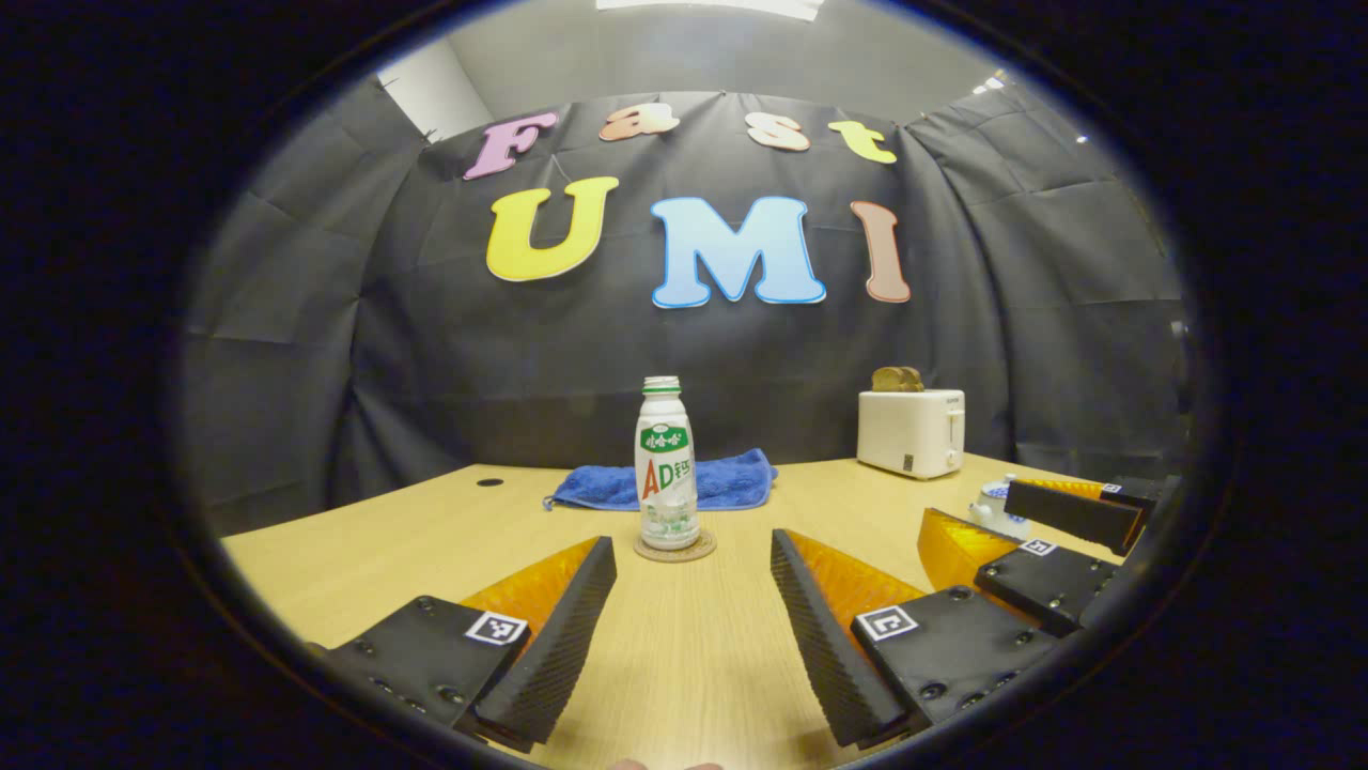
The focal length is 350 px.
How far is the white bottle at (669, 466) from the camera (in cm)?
35.6
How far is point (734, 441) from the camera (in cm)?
71.8
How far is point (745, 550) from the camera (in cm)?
35.0
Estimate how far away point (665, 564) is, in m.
0.327
